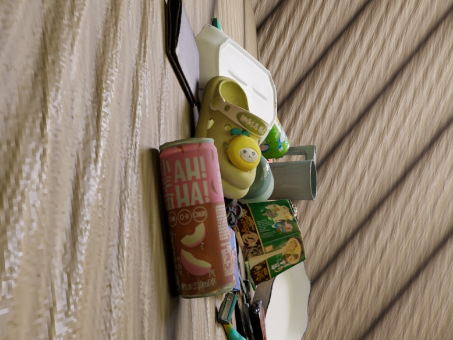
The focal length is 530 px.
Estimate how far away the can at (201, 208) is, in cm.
51.5
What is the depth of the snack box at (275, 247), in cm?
90.6
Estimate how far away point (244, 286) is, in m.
0.86
